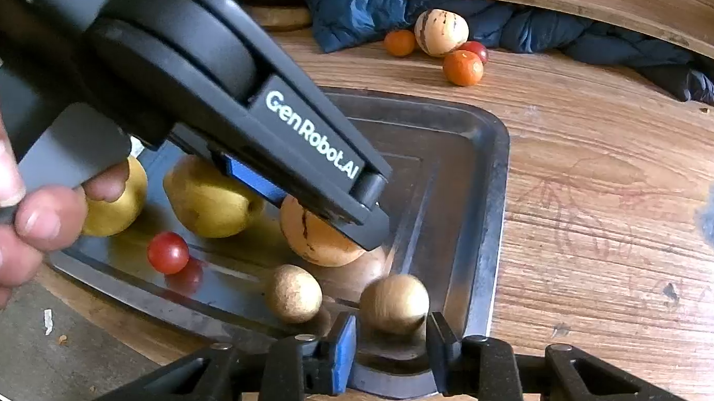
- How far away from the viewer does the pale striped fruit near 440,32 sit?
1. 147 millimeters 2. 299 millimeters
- 2
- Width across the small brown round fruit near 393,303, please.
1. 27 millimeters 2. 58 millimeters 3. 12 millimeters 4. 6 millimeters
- 1
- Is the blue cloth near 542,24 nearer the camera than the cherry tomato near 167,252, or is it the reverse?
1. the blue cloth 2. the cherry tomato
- 2
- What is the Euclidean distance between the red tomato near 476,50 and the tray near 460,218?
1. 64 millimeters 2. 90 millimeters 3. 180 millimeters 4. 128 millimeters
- 3
